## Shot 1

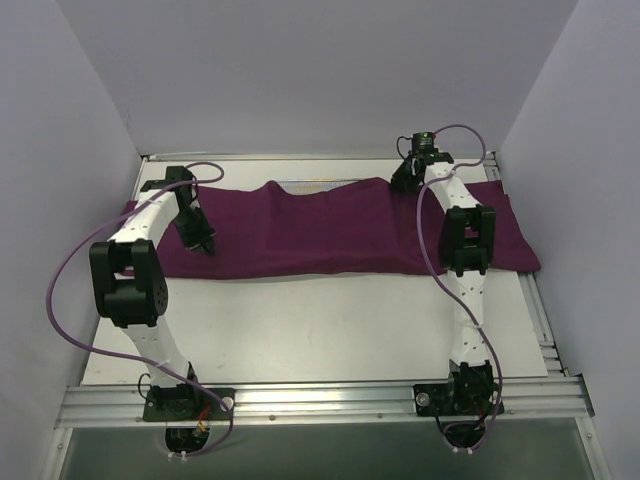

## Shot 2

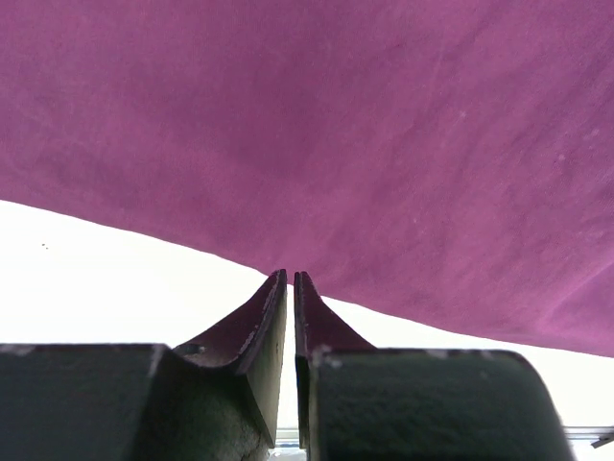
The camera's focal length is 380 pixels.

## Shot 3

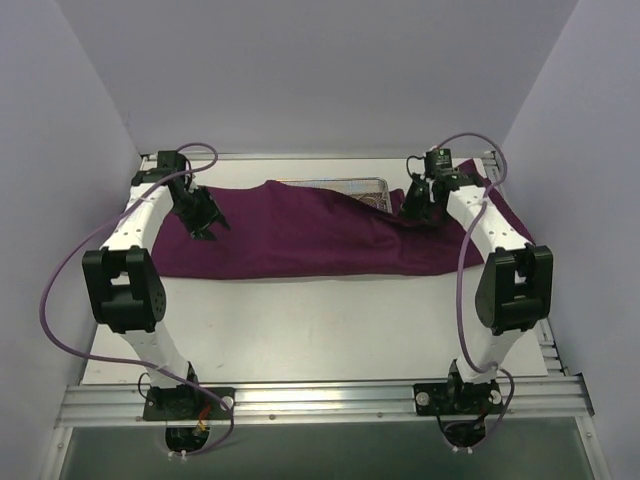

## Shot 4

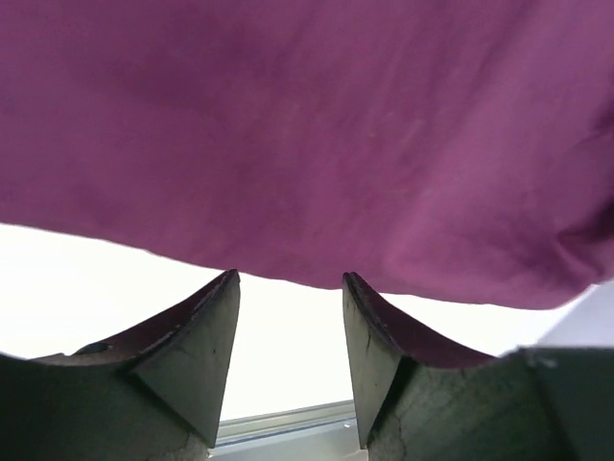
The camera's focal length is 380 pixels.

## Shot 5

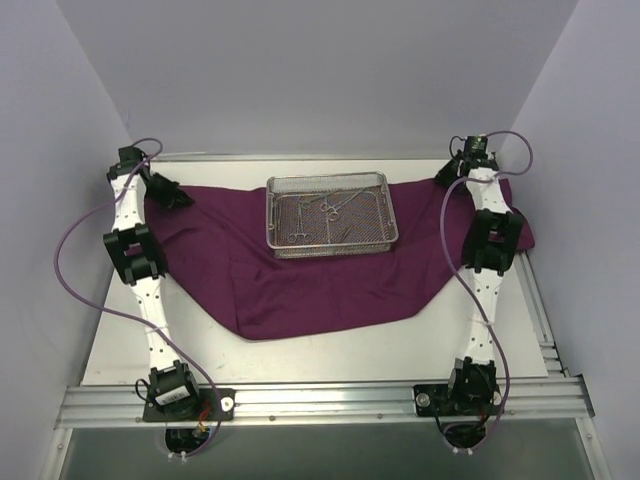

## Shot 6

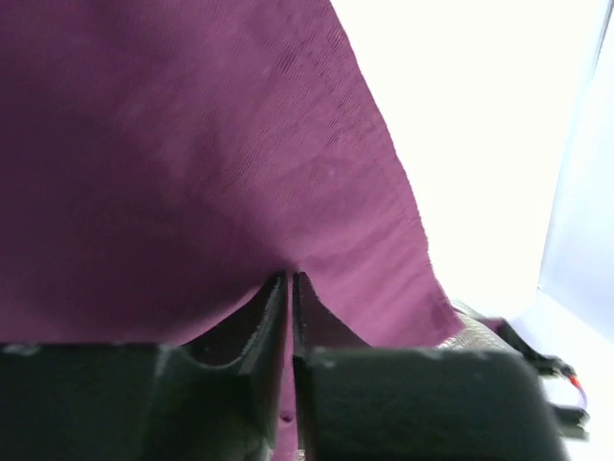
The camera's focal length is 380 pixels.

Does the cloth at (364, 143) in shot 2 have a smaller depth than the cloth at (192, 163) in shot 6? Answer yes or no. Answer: no
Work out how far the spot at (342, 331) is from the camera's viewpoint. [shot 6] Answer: 0.086 m
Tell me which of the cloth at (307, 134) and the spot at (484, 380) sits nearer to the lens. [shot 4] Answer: the spot at (484, 380)
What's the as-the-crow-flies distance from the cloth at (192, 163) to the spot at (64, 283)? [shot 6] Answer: 0.046 m
